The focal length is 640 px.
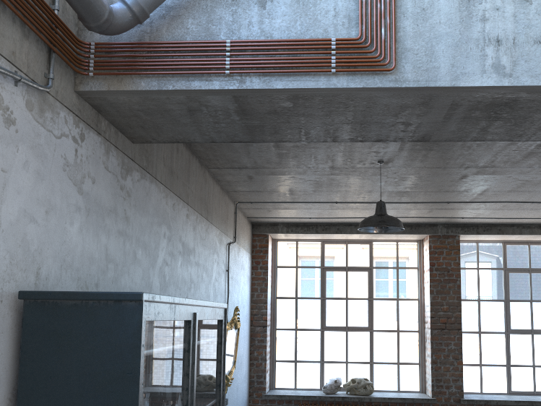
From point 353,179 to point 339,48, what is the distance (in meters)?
4.54

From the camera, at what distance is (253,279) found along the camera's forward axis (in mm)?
11684

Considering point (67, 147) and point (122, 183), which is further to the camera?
point (122, 183)

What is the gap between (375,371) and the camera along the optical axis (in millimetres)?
11955

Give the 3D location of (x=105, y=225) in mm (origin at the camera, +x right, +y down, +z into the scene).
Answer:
(-1049, 145, 4084)

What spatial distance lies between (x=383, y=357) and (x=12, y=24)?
1034cm

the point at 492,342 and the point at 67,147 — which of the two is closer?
the point at 67,147

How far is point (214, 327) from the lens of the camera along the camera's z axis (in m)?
4.75

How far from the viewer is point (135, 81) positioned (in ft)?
11.8

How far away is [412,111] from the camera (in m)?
3.84

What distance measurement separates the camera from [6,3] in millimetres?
2792

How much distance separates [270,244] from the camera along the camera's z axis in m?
12.2

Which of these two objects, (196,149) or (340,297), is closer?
(196,149)

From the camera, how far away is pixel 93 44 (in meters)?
3.61

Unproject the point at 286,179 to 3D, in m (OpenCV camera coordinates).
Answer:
(0.20, -0.29, 8.02)

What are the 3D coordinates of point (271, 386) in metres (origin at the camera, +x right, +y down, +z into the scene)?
(0.03, 3.48, 12.01)

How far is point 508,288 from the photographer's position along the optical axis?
12.0 m

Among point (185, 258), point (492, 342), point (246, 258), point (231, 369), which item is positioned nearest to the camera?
point (185, 258)

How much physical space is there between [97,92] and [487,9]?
7.16 ft

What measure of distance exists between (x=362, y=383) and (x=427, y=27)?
8.85 metres

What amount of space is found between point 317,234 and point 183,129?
24.9 feet

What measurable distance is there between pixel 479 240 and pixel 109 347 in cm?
1045

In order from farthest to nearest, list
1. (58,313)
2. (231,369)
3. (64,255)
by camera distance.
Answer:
(231,369), (64,255), (58,313)
